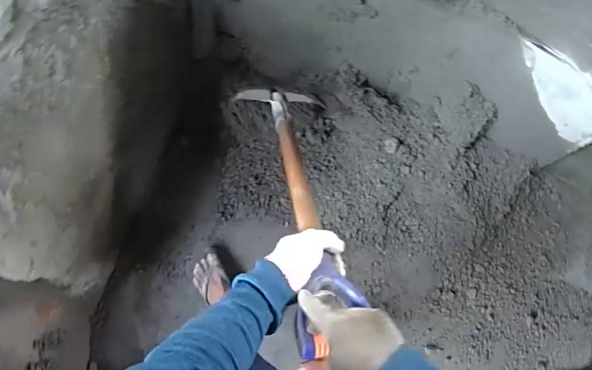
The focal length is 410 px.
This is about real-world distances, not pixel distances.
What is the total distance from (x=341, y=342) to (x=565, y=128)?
3.213 ft

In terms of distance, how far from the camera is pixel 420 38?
0.97 metres

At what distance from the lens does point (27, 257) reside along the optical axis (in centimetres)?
77.4

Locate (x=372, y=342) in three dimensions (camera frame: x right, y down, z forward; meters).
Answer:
(0.088, 0.181, 0.443)

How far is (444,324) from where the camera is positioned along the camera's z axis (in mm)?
1292

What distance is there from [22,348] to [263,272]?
1.03m

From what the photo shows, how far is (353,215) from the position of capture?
1.29 m

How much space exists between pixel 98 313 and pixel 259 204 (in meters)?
0.68

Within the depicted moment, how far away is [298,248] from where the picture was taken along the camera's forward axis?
22.53 inches

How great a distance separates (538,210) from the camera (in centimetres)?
133.0

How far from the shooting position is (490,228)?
127.6cm

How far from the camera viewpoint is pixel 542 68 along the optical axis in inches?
33.66

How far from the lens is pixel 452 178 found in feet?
3.92

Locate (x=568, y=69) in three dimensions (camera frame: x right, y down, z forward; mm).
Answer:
(631, -309, 798)

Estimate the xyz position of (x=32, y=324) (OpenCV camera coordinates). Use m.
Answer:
(-0.845, 0.390, 1.048)
